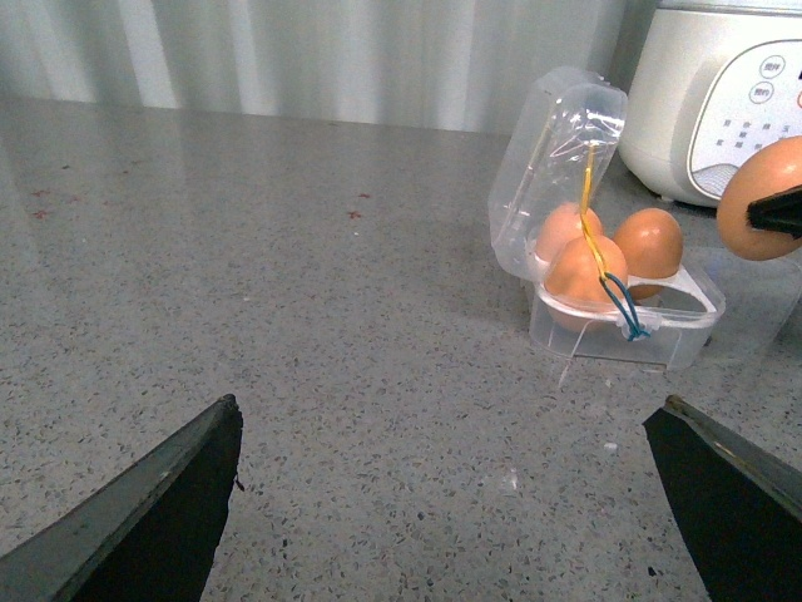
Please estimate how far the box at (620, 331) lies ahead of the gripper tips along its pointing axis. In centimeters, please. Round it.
14 centimeters
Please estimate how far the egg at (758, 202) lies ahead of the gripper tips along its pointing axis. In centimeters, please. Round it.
15 centimeters
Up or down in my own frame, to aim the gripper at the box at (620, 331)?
down
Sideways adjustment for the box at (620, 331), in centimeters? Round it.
right 11 centimeters
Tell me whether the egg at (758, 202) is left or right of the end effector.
right
